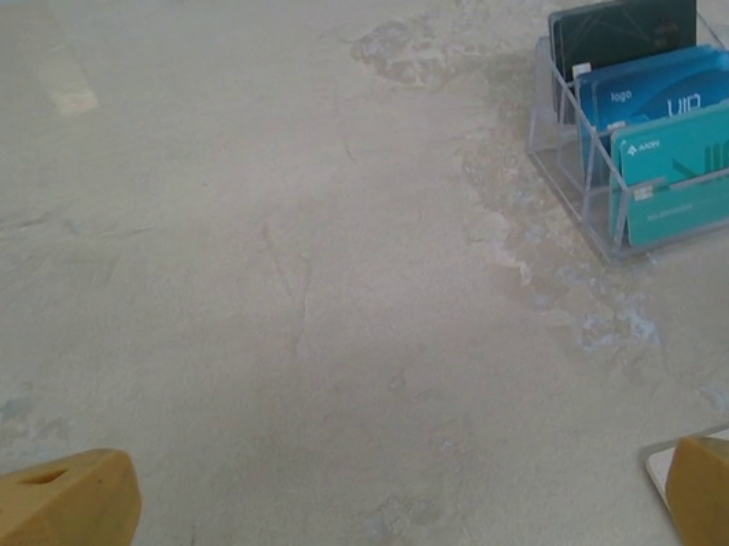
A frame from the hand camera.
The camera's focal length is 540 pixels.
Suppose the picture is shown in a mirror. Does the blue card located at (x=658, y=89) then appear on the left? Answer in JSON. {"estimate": "yes"}
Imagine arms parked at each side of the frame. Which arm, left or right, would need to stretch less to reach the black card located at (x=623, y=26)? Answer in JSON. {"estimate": "right"}
